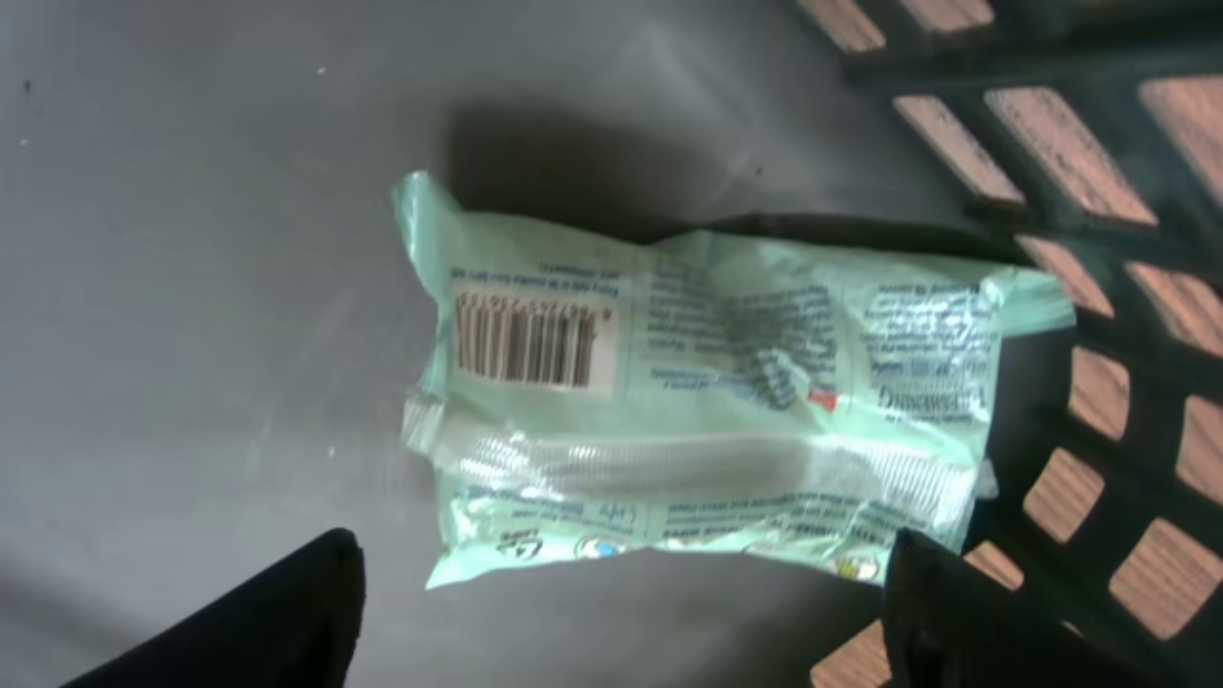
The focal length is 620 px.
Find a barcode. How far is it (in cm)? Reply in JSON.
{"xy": [524, 337], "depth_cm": 10.3}
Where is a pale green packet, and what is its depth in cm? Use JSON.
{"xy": [702, 392], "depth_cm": 10.7}
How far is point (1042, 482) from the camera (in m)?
0.132
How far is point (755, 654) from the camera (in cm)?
17.0
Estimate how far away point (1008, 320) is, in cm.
11.4
